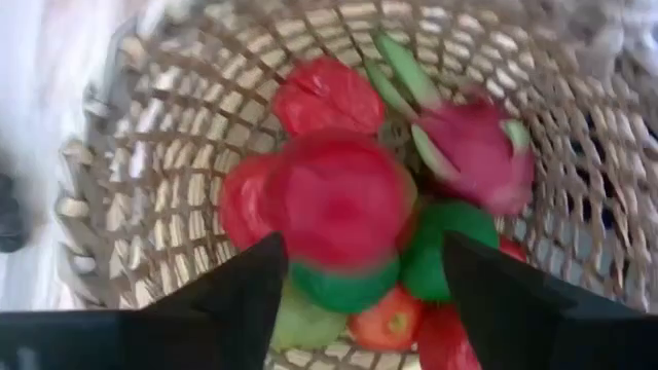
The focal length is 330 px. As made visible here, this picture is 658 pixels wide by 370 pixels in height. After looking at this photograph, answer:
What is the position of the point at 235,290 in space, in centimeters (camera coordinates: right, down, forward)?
(-2.0, 2.1, 6.8)

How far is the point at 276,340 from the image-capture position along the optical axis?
0.774 ft

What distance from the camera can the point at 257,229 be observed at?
213 millimetres

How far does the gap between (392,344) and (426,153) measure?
5.94 inches

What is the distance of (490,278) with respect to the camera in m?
0.08

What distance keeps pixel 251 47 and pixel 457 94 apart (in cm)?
16.3

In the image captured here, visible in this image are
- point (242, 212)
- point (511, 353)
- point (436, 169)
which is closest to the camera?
point (511, 353)

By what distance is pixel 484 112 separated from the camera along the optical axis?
9.79 inches

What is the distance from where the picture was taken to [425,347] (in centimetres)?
24.8

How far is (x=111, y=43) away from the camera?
0.26m

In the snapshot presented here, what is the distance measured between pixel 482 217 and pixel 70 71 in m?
0.34

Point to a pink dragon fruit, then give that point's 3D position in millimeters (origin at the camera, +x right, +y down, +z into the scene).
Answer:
[468, 144], at (100, -32, 243)

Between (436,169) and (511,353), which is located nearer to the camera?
(511,353)

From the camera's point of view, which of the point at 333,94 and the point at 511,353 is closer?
the point at 511,353

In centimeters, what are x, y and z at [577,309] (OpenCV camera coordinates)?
(4.3, 2.1, 5.8)

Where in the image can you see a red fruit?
[339, 200]

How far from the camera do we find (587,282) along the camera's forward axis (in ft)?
0.79

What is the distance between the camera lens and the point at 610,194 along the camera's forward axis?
228 millimetres

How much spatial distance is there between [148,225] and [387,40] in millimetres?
198
